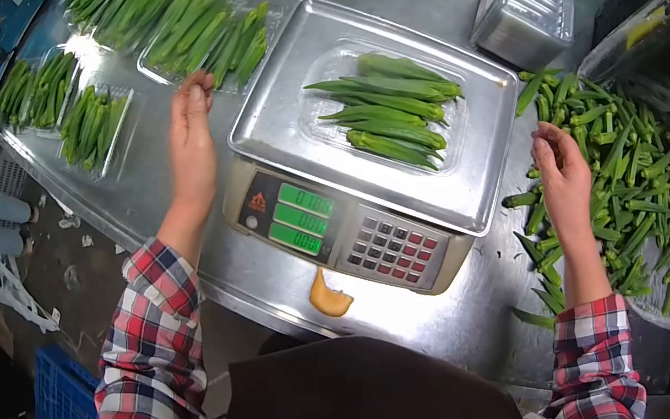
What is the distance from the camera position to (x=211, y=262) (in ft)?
1.599

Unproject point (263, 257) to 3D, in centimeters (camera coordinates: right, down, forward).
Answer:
(-10.5, 7.1, 48.8)

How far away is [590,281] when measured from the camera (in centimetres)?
28.6

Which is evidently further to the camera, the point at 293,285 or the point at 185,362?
the point at 293,285

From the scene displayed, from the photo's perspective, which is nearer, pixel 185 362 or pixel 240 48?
pixel 185 362

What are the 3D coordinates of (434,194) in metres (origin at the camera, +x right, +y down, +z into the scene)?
(0.119, -0.018, 0.396)

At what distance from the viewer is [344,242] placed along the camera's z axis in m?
0.445

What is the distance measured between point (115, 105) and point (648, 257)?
3.557ft

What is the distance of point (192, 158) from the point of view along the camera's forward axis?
0.986 ft

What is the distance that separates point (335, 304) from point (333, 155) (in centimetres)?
20.3

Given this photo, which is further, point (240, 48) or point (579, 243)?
point (240, 48)

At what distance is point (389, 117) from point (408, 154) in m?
0.047

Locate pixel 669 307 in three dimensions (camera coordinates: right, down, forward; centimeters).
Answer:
(73.8, 25.3, 45.5)

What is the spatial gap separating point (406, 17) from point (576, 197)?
1.381 feet

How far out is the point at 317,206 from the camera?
0.435m

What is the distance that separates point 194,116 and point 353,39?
23.4cm

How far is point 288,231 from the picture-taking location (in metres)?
0.458

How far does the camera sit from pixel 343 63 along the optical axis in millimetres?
405

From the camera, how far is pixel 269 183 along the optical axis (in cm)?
42.9

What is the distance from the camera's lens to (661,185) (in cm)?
41.2

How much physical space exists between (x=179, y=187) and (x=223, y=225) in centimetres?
18.4
